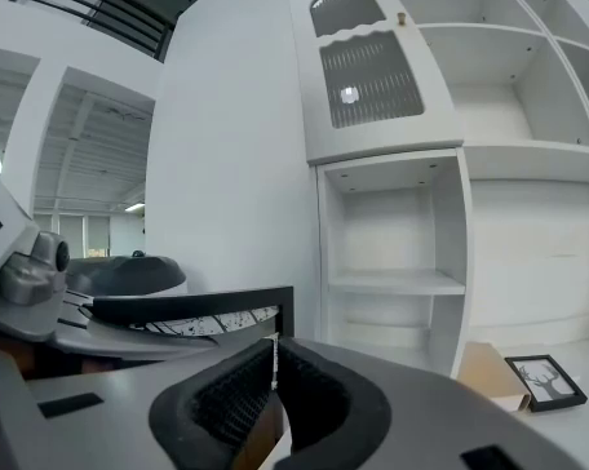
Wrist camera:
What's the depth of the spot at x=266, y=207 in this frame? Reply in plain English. The spot at x=266, y=207 is at a depth of 0.739 m.
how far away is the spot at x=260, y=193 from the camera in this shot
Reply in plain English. In camera coordinates, the spot at x=260, y=193 has a depth of 0.753 m.
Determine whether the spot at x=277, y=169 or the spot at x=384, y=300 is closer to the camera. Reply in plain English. The spot at x=277, y=169 and the spot at x=384, y=300 differ in depth, and the closer of them is the spot at x=384, y=300.
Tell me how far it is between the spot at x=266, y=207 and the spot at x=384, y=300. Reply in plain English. Straight-line distance, the spot at x=266, y=207 to the spot at x=384, y=300: 0.524 m.
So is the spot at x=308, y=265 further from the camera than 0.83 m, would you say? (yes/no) No
